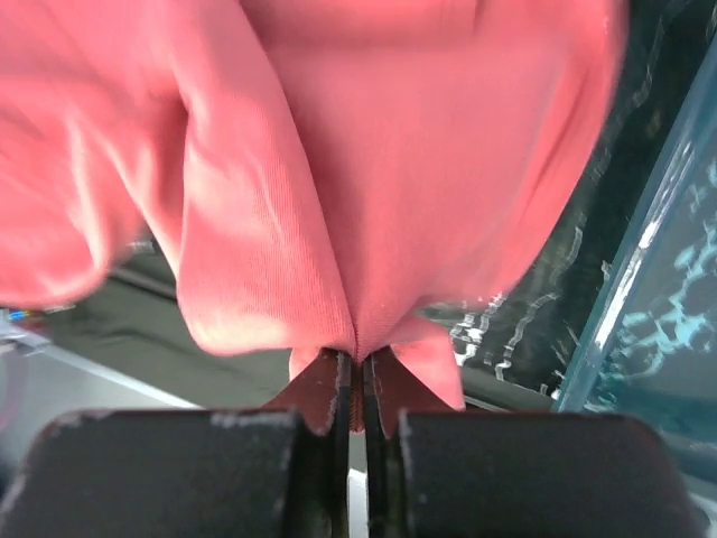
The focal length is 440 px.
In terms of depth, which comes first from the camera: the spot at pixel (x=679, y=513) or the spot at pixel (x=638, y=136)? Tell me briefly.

The nearer one is the spot at pixel (x=679, y=513).

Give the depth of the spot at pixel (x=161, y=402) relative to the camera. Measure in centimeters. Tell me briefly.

The depth is 47.8 cm.

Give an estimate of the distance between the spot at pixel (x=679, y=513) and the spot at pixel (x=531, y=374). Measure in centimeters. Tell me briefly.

My estimate is 34.6 cm.

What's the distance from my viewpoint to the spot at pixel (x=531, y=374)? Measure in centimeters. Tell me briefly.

Maybe 35.0 cm.

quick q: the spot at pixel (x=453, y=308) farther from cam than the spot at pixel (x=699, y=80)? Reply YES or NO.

YES

